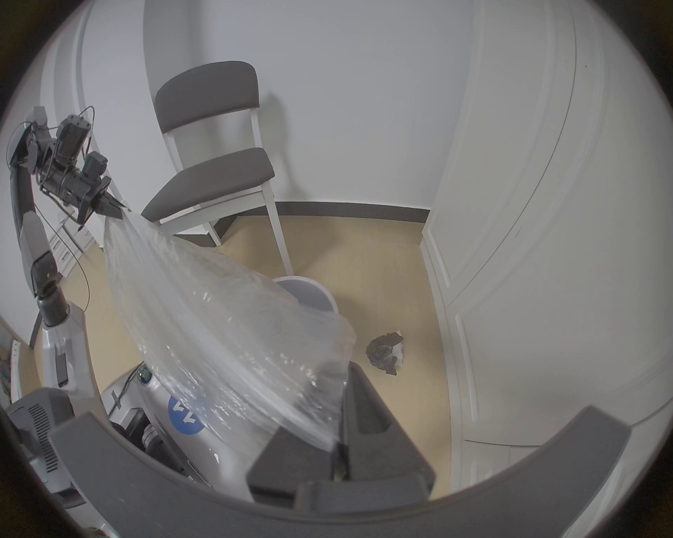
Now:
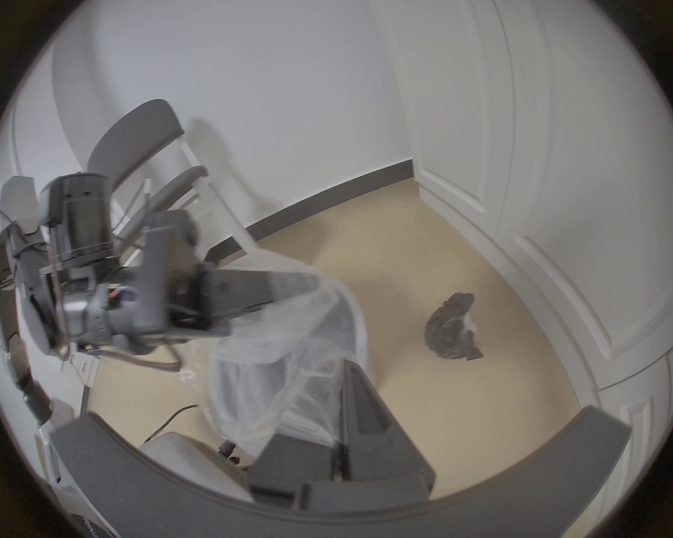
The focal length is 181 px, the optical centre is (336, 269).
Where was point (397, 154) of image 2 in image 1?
[421, 200]
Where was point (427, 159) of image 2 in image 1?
[436, 226]
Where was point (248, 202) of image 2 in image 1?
[285, 182]
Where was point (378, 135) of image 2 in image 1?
[413, 180]
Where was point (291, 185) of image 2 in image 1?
[326, 186]
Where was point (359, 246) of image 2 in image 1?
[356, 263]
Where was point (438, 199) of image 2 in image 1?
[429, 257]
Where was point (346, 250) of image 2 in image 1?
[344, 262]
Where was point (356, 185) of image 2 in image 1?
[377, 209]
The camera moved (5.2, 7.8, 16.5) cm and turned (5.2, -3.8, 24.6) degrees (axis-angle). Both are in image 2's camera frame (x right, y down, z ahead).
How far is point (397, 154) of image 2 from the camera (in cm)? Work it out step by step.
Match in image 1: (421, 200)
Lens distortion: too large to triangulate
Depth by eye ≈ 73.0 cm
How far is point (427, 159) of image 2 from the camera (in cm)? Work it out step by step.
Match in image 1: (436, 226)
Lens distortion: too large to triangulate
Depth by eye ≈ 48.0 cm
